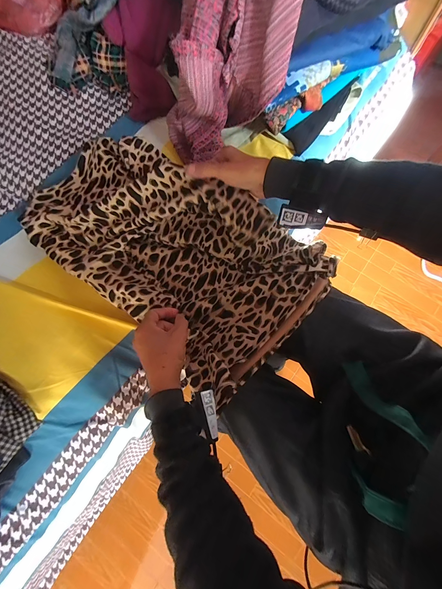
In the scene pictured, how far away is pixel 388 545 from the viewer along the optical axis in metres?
0.312

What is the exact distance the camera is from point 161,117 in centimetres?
59.7

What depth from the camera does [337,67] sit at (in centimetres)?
48.2

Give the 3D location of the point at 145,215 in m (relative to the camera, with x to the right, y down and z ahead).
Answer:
(-0.133, -0.138, 0.460)

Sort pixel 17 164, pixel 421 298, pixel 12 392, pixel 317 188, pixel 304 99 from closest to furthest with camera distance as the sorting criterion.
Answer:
pixel 317 188, pixel 12 392, pixel 304 99, pixel 17 164, pixel 421 298

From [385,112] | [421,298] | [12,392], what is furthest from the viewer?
[421,298]

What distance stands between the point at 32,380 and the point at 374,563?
0.548 metres

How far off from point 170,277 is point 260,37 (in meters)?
0.399

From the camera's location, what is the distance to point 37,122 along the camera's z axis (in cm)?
58.9

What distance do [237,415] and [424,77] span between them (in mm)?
1704

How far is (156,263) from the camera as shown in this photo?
0.500 m

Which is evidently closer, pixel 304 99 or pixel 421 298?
pixel 304 99

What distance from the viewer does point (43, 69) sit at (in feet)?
2.014

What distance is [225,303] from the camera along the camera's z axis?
0.485m

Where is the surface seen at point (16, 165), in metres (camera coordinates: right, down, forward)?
(-0.439, -0.277, 0.561)

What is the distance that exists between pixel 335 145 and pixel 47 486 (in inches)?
33.89

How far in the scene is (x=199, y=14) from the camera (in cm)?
39.7

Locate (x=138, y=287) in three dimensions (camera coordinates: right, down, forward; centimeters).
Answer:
(-14.3, -1.2, 45.4)

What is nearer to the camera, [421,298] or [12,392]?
[12,392]

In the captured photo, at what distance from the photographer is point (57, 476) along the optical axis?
1.386 feet

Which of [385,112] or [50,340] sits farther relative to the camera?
[385,112]

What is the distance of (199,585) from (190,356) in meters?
0.279

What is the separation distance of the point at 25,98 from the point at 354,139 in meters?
0.769
